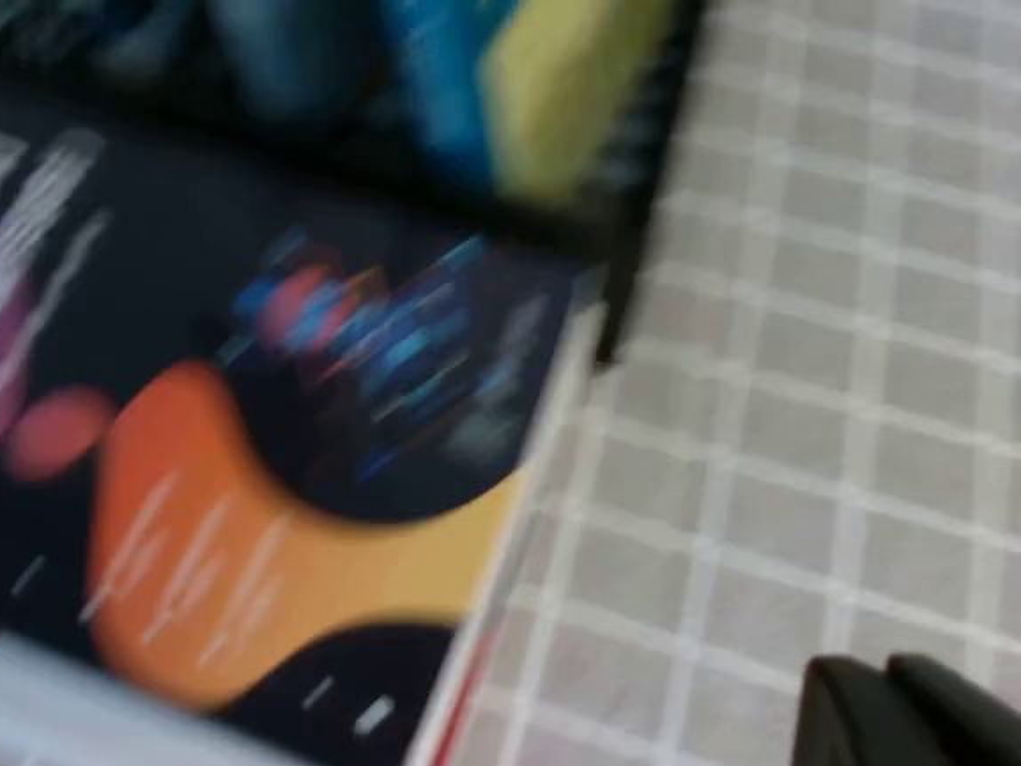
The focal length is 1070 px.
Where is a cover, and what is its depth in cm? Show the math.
Location: (213, 397)
Endpoints: (85, 662), (256, 159)
Apparent span = sqrt((256 - 85)**2 + (662 - 159)**2) = 531 px
Physical span ~ 16.0 cm
Depth = focal length * physical span / apparent span = 1070 * 16.0 / 531 = 32.2 cm
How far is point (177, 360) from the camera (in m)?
0.308
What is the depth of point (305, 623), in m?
0.277
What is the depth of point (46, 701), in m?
0.294
